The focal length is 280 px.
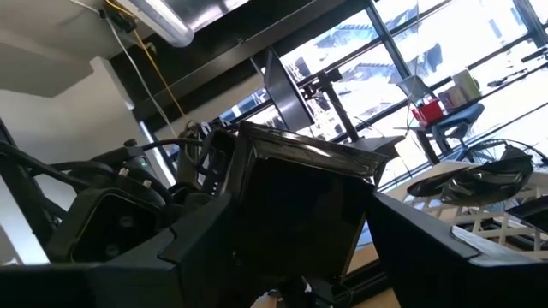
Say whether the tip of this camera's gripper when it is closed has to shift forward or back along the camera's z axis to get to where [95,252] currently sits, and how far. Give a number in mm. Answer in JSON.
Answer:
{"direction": "forward", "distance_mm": 51}

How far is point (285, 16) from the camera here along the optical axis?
3265 millimetres

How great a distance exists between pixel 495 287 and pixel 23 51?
362.4 centimetres

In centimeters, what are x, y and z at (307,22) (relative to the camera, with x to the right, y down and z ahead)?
(31.9, -158.6, 328.1)

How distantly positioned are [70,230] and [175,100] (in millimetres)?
3501

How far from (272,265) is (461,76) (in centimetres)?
249.8

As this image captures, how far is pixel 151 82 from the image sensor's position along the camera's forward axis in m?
3.37

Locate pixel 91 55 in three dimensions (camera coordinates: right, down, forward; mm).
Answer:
(-2212, -1177, 3195)

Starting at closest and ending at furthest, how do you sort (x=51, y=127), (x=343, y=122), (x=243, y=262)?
(x=243, y=262) < (x=343, y=122) < (x=51, y=127)

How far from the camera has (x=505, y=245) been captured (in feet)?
1.39

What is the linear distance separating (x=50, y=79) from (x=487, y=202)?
3942 mm

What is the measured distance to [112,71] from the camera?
3296mm

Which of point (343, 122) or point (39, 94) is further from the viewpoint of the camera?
point (39, 94)

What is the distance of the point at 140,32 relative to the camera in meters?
3.27

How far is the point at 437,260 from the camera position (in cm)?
6.6

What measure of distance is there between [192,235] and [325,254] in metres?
0.05

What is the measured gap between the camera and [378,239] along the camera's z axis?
0.10 meters

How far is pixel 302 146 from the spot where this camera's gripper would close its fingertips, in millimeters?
22

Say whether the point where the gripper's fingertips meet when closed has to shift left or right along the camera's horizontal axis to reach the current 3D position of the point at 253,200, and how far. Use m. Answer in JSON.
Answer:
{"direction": "left", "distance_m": 0.020}

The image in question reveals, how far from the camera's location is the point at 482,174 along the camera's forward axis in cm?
31.0

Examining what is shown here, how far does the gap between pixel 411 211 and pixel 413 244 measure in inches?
0.50

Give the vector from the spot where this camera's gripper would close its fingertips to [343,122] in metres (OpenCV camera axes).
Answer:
(0.311, -0.189, 1.312)

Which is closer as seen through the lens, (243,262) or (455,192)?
(243,262)

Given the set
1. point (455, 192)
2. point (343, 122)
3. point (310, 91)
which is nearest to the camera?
point (455, 192)

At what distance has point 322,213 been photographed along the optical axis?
10.0 cm

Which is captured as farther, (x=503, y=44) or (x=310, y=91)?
(x=503, y=44)

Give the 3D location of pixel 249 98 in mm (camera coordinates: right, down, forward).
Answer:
(-387, -709, 3435)
